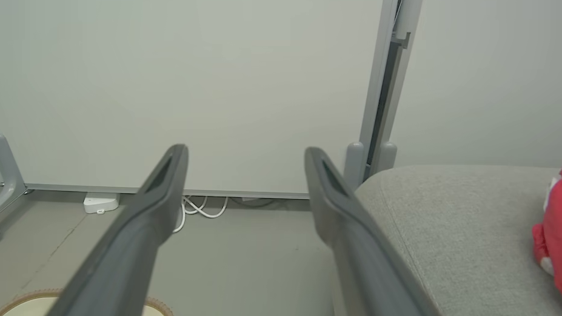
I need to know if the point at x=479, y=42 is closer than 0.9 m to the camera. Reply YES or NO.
YES
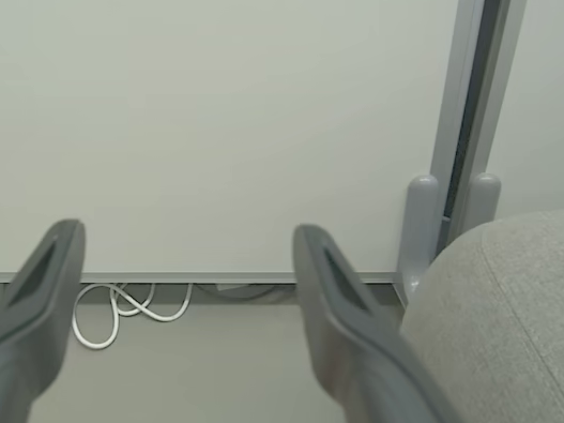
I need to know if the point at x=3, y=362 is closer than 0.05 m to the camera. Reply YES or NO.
NO
